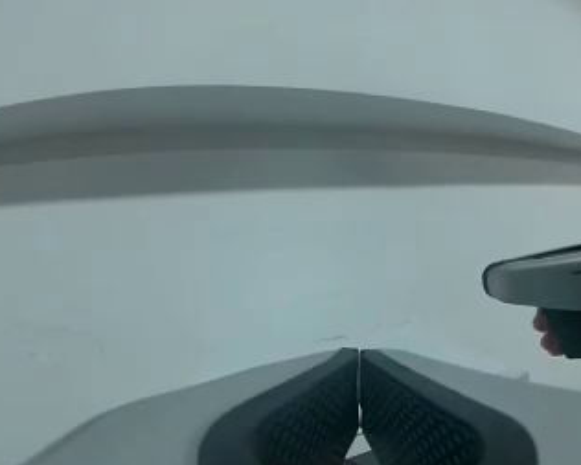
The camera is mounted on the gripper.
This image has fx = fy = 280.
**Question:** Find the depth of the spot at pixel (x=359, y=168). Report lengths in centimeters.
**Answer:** Around 65.1 cm.

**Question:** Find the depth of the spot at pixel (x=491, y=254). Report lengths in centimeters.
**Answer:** Around 67.4 cm.

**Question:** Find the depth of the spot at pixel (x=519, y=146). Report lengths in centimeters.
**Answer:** Around 74.6 cm.

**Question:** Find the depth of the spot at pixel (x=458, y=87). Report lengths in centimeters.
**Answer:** Around 53.0 cm.

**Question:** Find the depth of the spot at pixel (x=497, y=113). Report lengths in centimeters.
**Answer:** Around 54.4 cm.

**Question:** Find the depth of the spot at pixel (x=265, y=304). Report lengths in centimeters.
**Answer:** Around 58.7 cm.

